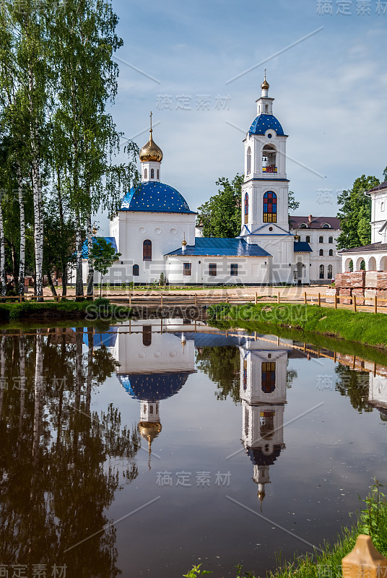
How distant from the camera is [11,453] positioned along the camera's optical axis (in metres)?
7.02

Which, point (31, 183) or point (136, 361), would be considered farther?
point (31, 183)

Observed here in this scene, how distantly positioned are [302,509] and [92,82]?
23.8 metres

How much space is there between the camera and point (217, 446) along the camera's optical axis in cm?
749

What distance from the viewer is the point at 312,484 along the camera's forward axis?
619 cm

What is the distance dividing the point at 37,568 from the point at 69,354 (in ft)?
36.3

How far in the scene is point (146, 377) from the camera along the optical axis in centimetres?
1221

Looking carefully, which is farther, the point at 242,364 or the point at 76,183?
the point at 76,183

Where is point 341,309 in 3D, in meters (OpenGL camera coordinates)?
(6.54, -0.91, -21.77)

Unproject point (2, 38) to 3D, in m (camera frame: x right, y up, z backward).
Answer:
(-8.86, 11.61, -22.91)

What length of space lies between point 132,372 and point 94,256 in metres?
16.7

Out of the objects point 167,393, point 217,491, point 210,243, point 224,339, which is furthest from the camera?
point 210,243

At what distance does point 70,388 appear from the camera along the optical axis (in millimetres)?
10906

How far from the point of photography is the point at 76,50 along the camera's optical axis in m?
24.8

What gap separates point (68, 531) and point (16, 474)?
161 centimetres

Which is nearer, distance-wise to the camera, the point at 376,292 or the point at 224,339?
the point at 224,339

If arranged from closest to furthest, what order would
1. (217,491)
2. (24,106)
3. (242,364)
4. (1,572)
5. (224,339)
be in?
(1,572) < (217,491) < (242,364) < (224,339) < (24,106)

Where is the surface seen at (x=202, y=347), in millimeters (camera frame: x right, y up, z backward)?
(315, -2051, -17203)

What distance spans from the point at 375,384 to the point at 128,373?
6.04 m

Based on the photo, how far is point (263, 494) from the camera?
5.89 m

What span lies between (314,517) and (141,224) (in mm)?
46033

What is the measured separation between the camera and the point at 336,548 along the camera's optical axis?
4.59 m

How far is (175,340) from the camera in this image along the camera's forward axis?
19.0 m
